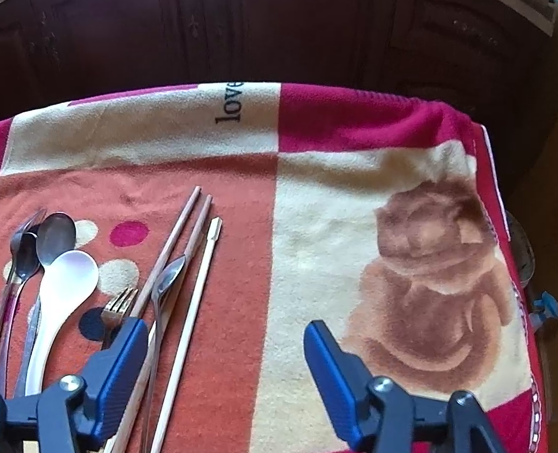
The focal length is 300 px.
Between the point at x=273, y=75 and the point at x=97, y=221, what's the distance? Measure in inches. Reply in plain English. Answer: In the real scene, the point at x=273, y=75 and the point at x=97, y=221 are separated by 21.5 in, point to point.
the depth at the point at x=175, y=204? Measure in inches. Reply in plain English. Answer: From the viewpoint of this photo, the point at x=175, y=204 is 10.0 in away.
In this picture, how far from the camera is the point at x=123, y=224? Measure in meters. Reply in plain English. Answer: The point at x=123, y=224 lies at roughly 0.237 m from the camera.
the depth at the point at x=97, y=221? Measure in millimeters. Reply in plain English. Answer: The estimated depth of the point at x=97, y=221 from the camera is 236 mm.
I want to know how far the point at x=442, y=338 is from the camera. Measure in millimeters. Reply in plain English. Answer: The depth of the point at x=442, y=338 is 191 mm.
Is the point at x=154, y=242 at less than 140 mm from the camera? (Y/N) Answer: N
